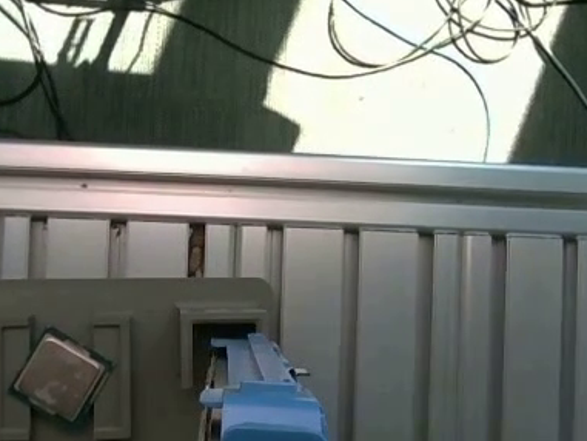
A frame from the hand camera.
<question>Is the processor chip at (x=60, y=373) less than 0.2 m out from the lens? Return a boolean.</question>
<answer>false</answer>
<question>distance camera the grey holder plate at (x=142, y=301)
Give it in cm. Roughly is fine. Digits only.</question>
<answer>29</answer>
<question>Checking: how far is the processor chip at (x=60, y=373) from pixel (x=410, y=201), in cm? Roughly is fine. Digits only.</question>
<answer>20</answer>
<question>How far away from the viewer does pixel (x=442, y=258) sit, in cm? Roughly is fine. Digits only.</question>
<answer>33</answer>
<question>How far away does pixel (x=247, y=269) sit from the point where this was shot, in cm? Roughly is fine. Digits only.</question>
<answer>31</answer>
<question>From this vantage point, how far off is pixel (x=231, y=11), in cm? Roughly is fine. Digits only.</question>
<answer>119</answer>
